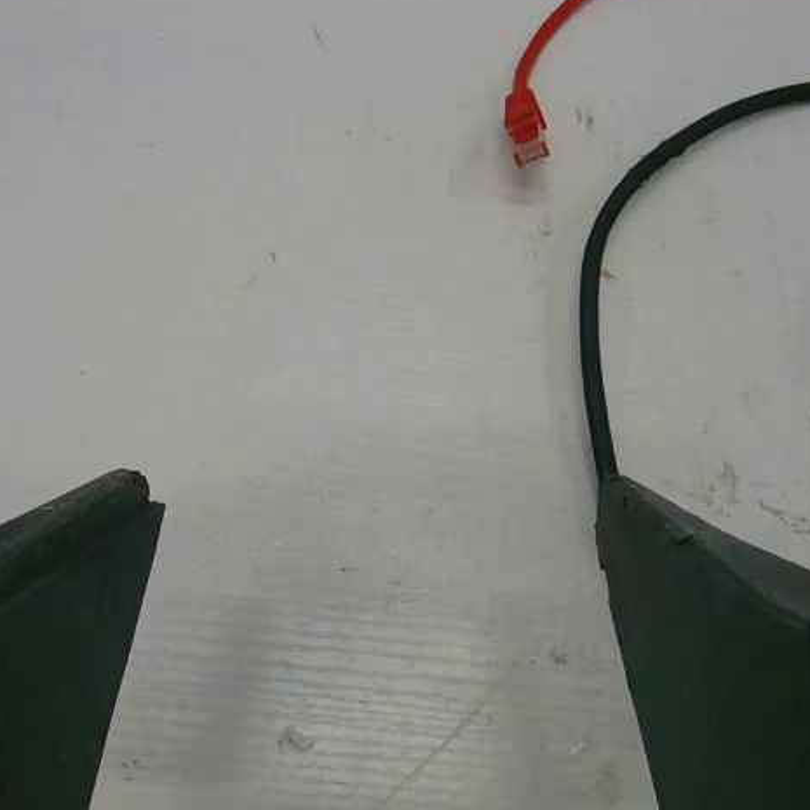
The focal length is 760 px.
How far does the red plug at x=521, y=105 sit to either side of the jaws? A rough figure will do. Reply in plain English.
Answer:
From here, 0.05 m right.
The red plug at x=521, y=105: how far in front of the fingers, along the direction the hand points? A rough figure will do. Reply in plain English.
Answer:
Around 0.18 m to go.
